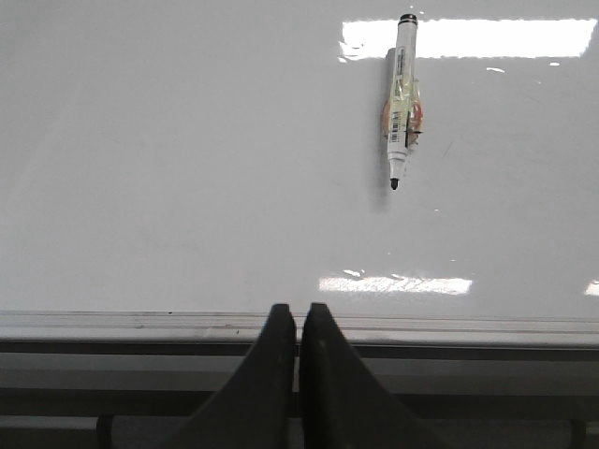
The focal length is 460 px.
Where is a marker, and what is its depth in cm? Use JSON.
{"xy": [402, 126], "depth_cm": 33.3}
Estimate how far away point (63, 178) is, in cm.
34.0
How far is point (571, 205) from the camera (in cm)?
34.6
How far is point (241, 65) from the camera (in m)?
0.37
